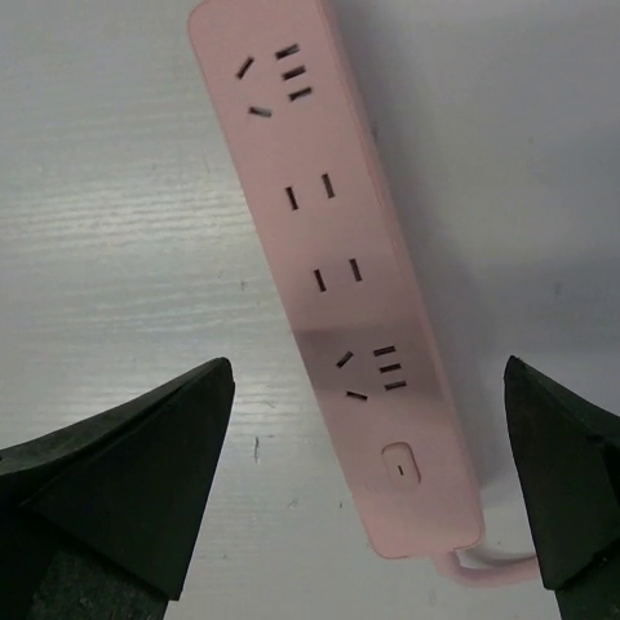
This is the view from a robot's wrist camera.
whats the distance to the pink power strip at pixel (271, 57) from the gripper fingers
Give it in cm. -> It's 10.0 centimetres.
